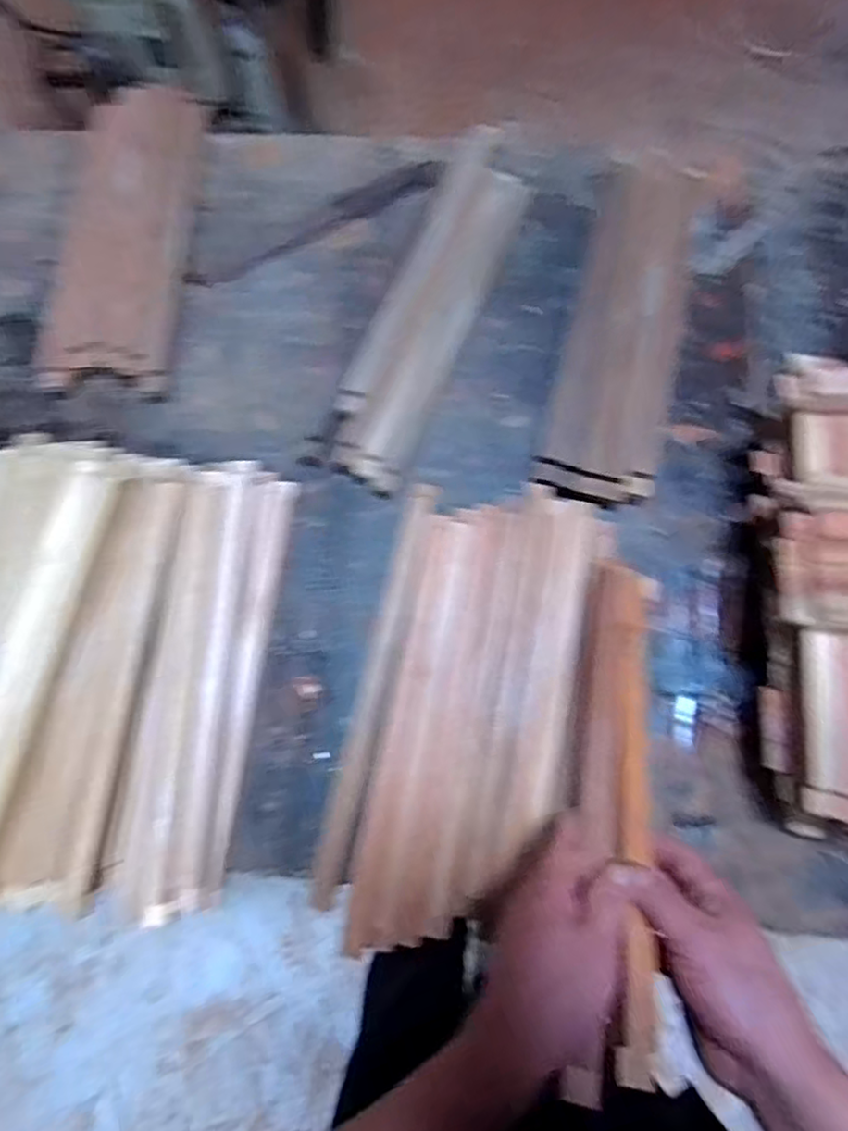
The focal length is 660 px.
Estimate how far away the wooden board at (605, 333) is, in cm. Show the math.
Endpoints: (672, 167), (586, 502)
Actual size ≈ 32.7 cm
Apparent size = √((672 − 586)² + (502 − 167)²) = 346 px
Distance from the camera = focal length × actual size ÷ apparent size = 660 × 32.7 ÷ 346 = 62.4 cm
